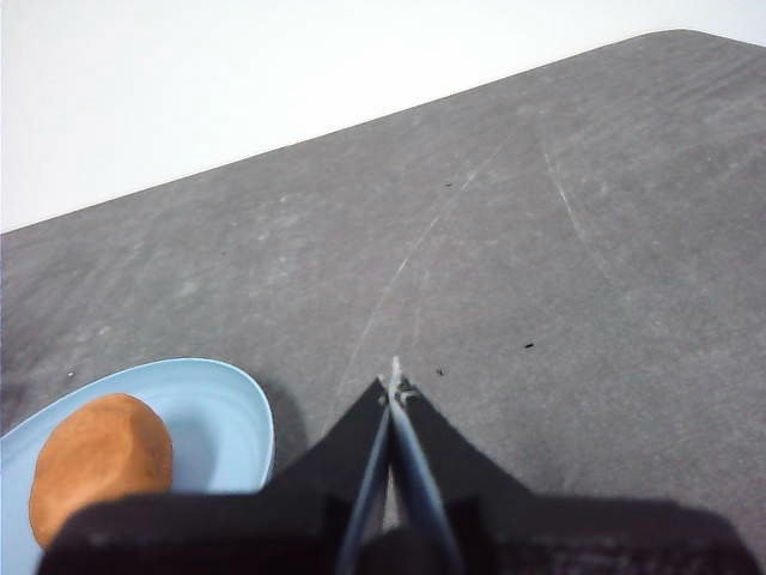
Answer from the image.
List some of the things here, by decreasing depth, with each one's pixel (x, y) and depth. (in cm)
- light blue plate: [219, 422], 31.7 cm
- orange-brown round food: [114, 446], 24.6 cm

